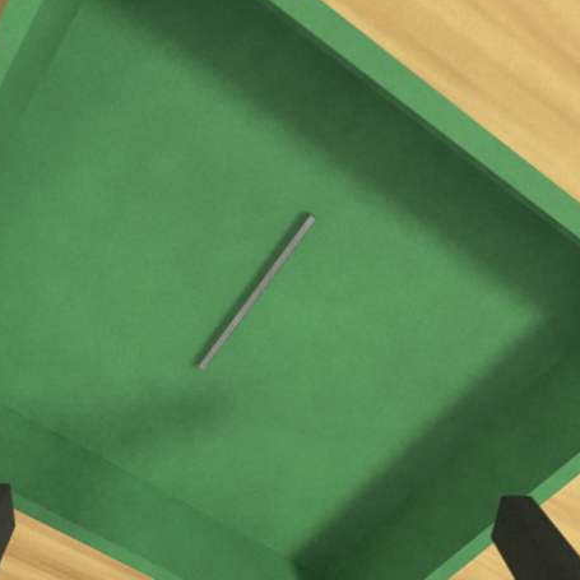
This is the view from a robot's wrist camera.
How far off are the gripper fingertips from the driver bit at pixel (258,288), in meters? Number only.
0.064
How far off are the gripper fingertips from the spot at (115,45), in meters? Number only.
0.107
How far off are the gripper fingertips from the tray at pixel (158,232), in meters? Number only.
0.076
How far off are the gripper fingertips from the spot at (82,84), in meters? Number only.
0.104
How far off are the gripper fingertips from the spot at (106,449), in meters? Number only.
0.089
